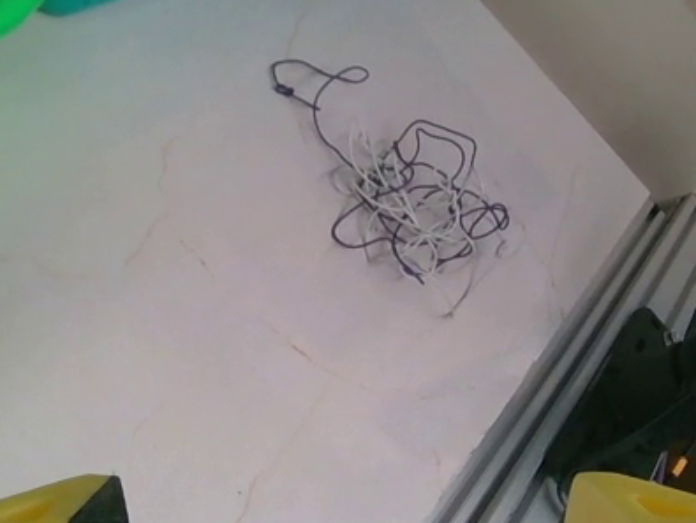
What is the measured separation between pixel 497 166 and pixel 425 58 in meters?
0.112

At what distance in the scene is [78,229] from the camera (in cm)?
36.4

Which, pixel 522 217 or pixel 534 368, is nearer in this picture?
pixel 534 368

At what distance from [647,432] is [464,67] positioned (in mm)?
337

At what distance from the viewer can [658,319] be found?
0.575m

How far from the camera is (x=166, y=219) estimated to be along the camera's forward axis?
0.393 m

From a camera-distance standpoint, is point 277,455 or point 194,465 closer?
point 194,465

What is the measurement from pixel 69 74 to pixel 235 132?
0.344 feet

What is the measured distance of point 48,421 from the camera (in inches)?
12.40

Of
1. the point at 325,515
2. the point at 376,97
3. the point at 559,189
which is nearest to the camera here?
the point at 325,515

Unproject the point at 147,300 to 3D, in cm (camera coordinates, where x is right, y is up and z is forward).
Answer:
(-10.7, -2.1, 36.6)

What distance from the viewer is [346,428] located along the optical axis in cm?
39.2

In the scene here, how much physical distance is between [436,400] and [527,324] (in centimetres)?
11.2

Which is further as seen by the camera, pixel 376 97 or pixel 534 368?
pixel 376 97

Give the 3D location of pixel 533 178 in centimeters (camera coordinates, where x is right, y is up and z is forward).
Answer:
(15.7, 7.0, 59.0)

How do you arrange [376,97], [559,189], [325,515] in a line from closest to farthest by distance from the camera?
[325,515] → [376,97] → [559,189]

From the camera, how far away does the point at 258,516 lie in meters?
0.345

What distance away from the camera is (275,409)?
37.6 centimetres

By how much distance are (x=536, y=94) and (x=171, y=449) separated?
0.482 m

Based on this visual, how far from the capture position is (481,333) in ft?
1.572

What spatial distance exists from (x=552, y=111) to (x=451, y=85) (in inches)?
4.81

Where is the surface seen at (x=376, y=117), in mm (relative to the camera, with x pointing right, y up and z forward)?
(21, 109, 524)

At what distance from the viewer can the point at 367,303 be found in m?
0.440
